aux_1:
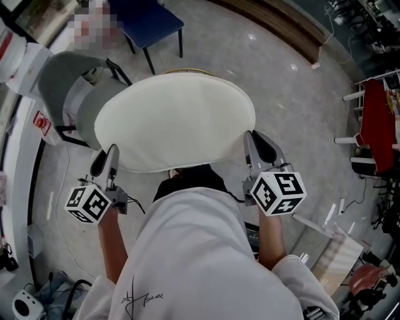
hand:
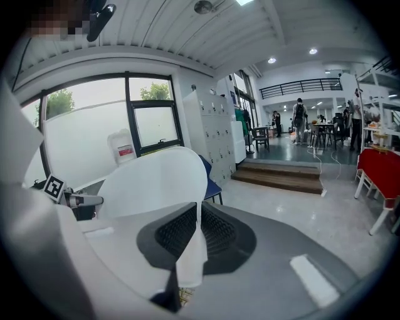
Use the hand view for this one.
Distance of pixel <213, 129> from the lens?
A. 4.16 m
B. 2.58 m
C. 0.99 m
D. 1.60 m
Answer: D.
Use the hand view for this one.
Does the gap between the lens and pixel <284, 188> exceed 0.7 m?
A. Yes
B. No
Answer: A.
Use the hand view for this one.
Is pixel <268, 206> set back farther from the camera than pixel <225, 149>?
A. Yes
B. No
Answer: B.
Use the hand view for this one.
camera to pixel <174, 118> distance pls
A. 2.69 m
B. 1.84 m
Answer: B.
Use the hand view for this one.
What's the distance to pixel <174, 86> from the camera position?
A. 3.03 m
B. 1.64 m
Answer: B.
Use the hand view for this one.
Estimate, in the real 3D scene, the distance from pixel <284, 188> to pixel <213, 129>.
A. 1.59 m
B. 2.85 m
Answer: A.
